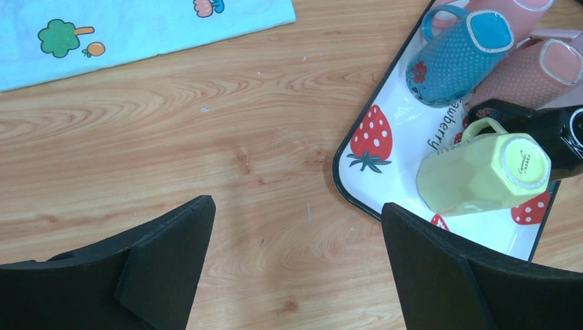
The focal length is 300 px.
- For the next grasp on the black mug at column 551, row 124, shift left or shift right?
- Right
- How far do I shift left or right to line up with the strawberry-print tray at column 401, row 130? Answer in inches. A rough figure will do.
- Right by 5 inches
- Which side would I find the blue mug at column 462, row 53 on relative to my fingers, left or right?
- Right
